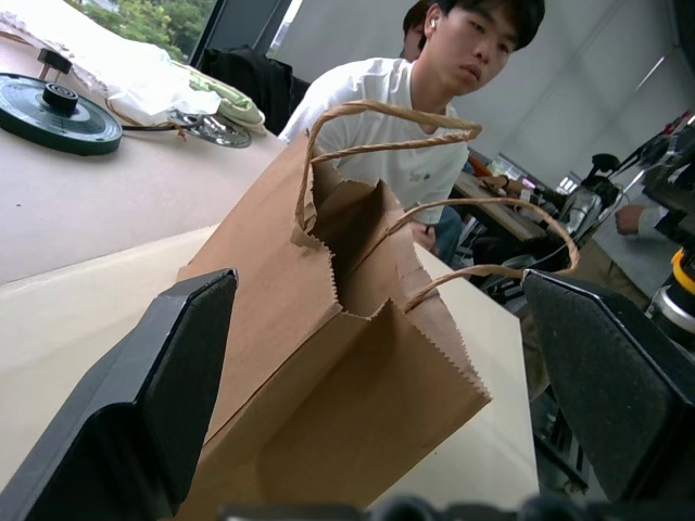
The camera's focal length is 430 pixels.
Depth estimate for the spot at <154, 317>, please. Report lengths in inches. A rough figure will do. Maybe 3 in.
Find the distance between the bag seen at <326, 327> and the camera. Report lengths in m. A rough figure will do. It's 0.13 m away.
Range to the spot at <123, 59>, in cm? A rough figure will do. Approximately 49 cm.
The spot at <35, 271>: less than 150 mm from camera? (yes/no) No.
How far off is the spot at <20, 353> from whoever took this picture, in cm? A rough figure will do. The camera is 21 cm from the spot at <20, 353>.
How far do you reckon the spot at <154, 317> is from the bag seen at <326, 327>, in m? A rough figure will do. Just about 0.06 m.
